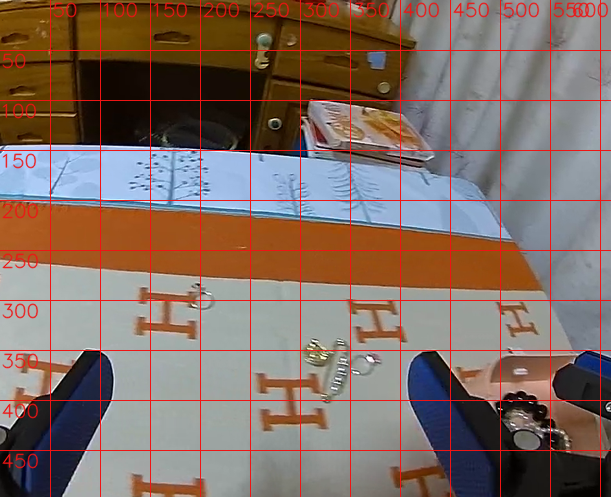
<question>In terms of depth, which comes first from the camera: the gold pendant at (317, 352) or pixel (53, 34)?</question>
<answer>gold pendant at (317, 352)</answer>
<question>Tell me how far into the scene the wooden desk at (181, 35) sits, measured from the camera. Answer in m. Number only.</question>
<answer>0.811</answer>
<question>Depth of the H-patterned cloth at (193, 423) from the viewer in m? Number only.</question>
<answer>0.238</answer>
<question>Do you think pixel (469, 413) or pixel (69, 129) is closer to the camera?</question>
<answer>pixel (469, 413)</answer>
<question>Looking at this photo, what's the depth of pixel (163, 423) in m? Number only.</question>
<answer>0.232</answer>
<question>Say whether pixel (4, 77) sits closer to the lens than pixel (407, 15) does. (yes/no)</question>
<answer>yes</answer>
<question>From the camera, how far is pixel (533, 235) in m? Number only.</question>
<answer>0.619</answer>
